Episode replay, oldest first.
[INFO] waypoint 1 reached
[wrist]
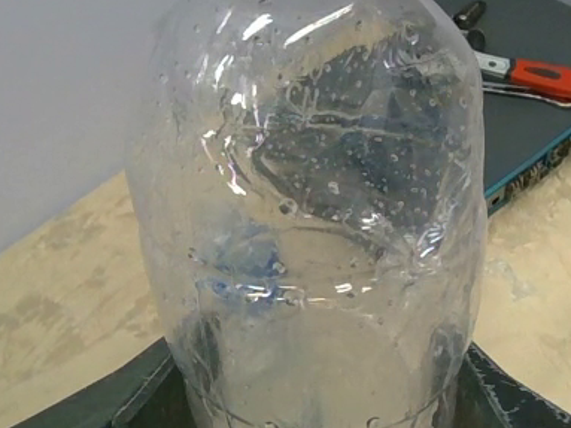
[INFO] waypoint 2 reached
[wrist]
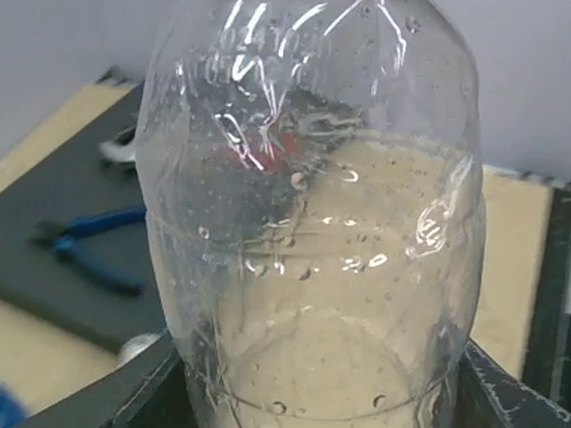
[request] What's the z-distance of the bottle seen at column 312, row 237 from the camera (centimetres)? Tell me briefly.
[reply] Depth: 9.0 centimetres.
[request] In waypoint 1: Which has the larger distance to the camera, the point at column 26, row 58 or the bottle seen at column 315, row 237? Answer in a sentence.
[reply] The point at column 26, row 58 sits farther back.
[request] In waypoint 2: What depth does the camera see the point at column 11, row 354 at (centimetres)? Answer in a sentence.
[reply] The depth is 67.4 centimetres.
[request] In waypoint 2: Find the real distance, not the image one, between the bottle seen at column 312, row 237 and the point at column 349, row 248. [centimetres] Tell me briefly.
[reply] Somewhere around 0.6 centimetres.
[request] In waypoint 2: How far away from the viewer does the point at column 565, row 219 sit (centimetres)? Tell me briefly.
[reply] Around 77.5 centimetres.
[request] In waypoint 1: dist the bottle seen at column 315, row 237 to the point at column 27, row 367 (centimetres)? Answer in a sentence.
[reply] They're about 61.3 centimetres apart.
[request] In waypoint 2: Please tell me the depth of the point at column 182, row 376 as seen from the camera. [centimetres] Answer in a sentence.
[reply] The point at column 182, row 376 sits about 11.6 centimetres away.
